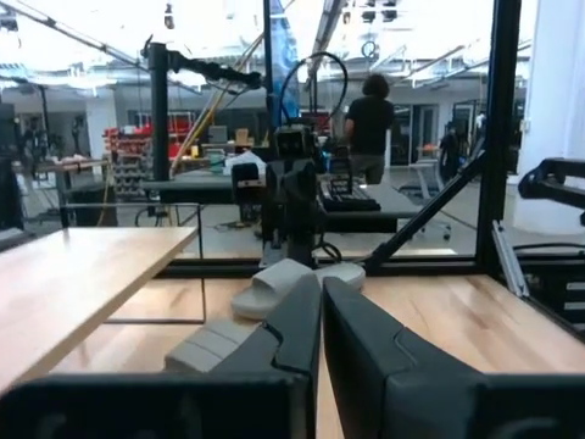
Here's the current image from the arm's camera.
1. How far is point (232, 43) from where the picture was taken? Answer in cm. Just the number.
452.5
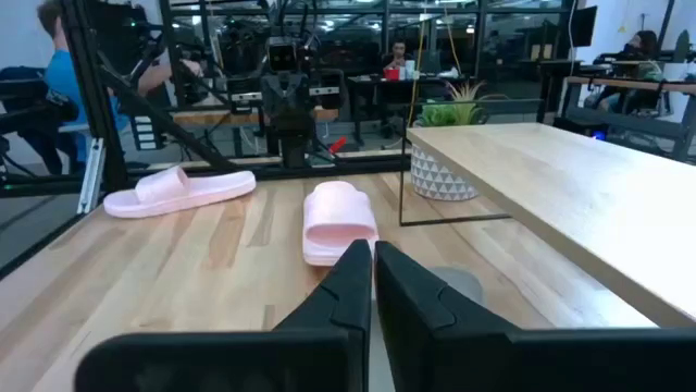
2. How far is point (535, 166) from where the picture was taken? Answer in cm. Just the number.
32.4
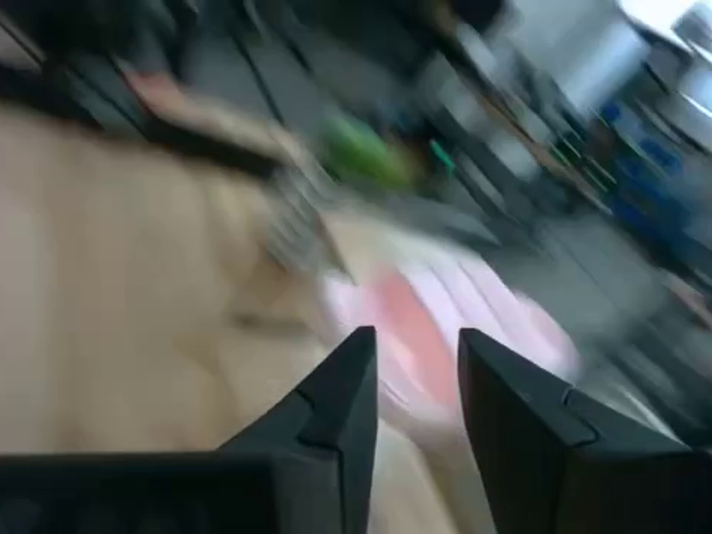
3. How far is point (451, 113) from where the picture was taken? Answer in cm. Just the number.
373.2
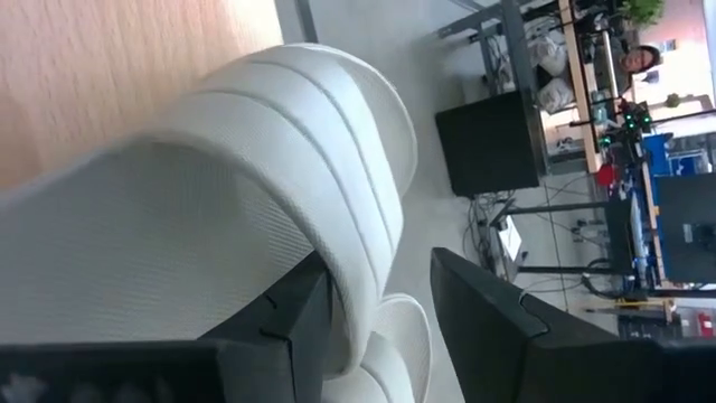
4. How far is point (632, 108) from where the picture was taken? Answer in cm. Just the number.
257.8
